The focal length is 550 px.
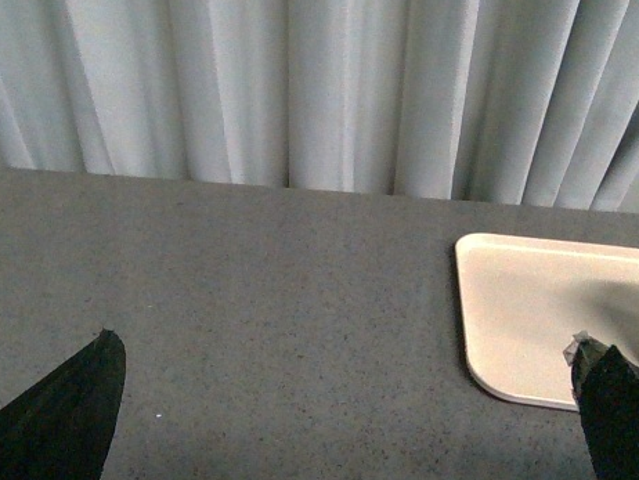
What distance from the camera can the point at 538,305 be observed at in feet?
1.631

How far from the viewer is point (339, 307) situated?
487 mm

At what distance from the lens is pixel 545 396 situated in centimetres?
40.1

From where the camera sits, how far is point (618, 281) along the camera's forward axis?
1.746 feet

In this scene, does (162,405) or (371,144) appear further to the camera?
(371,144)

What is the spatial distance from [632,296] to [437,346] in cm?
20.4

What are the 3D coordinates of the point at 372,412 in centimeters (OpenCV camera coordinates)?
(3.7, 12.1, 38.8)

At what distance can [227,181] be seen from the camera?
2.267 ft

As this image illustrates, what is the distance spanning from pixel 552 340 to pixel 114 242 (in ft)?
1.405

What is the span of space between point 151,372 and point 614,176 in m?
0.540

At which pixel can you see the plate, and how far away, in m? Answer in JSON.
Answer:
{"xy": [530, 313], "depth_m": 0.487}

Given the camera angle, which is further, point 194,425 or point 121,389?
point 194,425

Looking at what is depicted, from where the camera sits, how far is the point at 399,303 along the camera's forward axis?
49.4 centimetres

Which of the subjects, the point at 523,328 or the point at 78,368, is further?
the point at 523,328

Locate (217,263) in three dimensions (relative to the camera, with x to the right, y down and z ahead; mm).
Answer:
(-101, 23, 543)

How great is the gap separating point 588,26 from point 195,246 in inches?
17.27

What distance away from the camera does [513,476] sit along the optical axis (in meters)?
0.350

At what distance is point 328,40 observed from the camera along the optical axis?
57.2 cm
